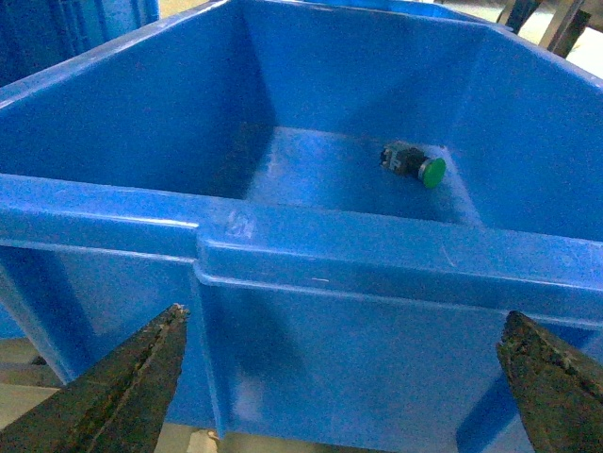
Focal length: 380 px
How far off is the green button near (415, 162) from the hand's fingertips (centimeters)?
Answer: 40.4
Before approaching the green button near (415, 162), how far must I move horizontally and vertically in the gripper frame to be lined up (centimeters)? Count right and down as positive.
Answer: (11.8, 8.8)
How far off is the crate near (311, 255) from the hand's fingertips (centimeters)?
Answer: 1.9
